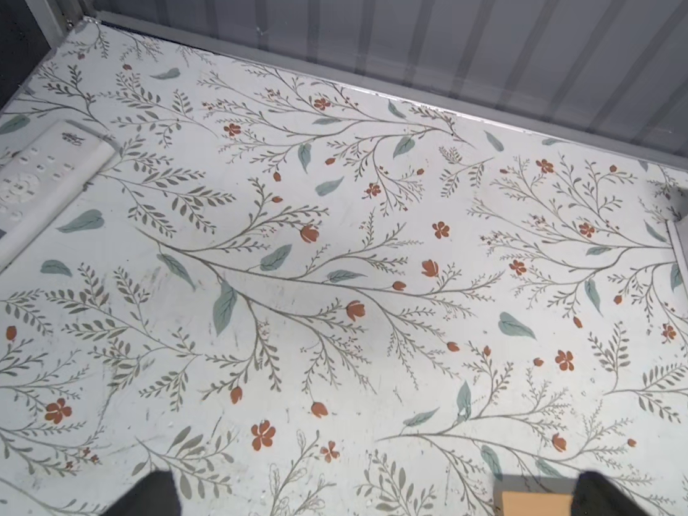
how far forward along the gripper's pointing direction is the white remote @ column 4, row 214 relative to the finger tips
0.217 meters

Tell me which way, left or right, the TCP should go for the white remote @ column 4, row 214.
left

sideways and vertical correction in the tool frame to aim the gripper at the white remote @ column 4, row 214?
left 0.265 meters, down 0.022 meters

